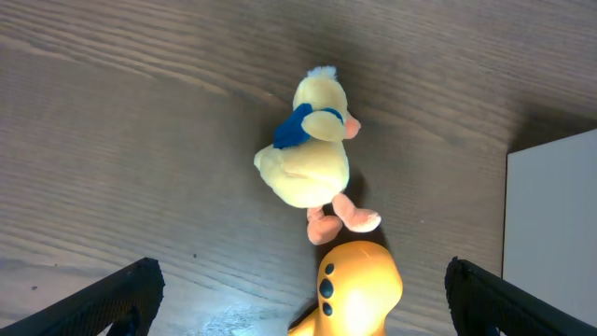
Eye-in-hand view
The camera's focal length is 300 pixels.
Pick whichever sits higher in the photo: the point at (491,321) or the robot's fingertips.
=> The robot's fingertips are higher in the photo.
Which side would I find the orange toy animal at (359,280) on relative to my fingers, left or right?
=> Pretty sure it's right.
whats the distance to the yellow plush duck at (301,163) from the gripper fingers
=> 13.7 cm from the fingertips.
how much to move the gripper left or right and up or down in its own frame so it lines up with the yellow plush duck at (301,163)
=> Shift 0.1 cm to the right and 2.5 cm down.
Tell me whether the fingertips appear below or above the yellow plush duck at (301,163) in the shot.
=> The fingertips appear below the yellow plush duck at (301,163) in the shot.
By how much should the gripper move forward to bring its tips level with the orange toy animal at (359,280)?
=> 9.1 cm ahead.
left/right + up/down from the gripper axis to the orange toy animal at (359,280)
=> The in-plane displacement from the gripper axis to the orange toy animal at (359,280) amounts to 4.3 cm to the right and 9.7 cm down.
